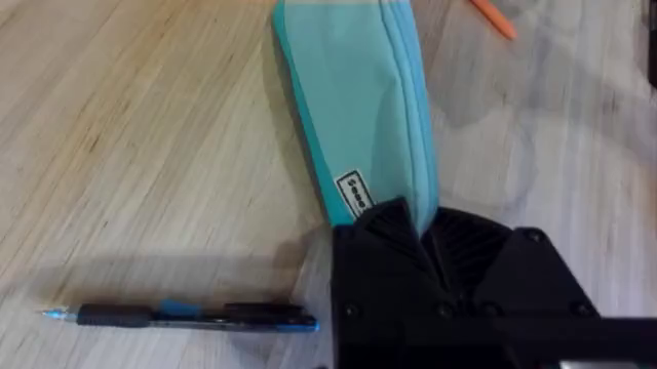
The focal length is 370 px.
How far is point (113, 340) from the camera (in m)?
0.201
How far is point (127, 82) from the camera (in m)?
0.247
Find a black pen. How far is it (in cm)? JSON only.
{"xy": [279, 318], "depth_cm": 22.0}
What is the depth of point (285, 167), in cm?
26.2
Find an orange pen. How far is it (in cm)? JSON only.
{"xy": [496, 16], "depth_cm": 36.6}
